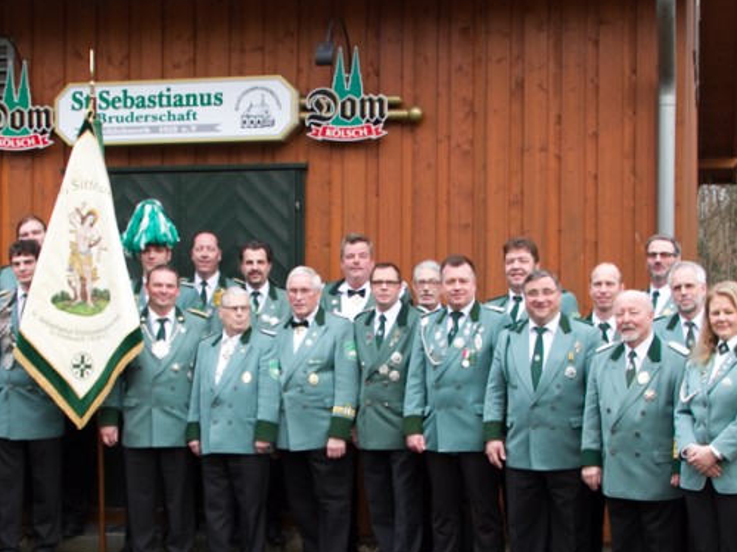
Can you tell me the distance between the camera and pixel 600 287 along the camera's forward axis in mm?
7602

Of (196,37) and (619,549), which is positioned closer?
(619,549)

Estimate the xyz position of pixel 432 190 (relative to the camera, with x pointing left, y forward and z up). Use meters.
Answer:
(-0.40, 9.23, 0.54)

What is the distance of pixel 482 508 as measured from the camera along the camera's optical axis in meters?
7.48

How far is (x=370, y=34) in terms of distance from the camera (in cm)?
932

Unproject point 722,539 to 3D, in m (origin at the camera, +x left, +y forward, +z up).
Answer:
(-1.49, 6.33, -1.12)

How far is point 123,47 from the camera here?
31.3 ft

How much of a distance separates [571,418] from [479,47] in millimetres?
3028

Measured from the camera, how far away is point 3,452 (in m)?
8.12

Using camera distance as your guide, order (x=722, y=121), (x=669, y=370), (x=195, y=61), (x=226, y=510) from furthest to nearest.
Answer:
(x=722, y=121), (x=195, y=61), (x=226, y=510), (x=669, y=370)

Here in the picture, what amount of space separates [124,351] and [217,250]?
0.92 m

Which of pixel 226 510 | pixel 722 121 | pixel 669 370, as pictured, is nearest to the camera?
pixel 669 370

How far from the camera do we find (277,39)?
9.40 m

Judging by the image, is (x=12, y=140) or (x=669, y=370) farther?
(x=12, y=140)

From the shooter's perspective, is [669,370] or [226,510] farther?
[226,510]

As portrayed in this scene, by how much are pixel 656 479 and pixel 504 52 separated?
3.49m

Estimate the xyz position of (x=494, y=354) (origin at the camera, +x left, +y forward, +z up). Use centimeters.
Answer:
(-63, 738, -39)

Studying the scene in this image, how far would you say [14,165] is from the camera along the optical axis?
31.4 ft

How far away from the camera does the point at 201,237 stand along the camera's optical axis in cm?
849

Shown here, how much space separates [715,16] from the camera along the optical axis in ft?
39.9

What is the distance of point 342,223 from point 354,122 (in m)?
0.64

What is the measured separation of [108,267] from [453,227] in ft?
7.54

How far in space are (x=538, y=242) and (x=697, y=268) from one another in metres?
2.10
